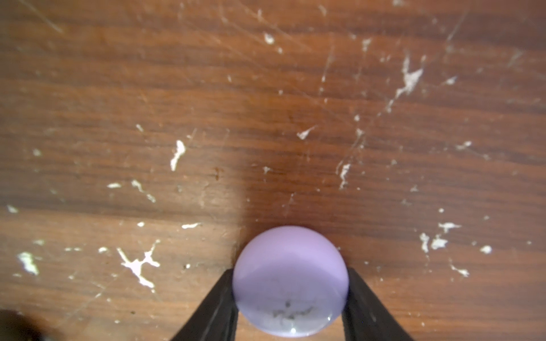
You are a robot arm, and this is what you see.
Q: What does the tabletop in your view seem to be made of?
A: Wood
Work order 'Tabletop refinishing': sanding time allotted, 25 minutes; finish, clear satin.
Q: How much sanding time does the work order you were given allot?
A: 25 minutes
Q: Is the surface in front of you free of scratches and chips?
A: No, it has many pale scratches and chips.
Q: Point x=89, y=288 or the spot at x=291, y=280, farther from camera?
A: point x=89, y=288
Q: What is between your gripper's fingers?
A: A rounded lavender object
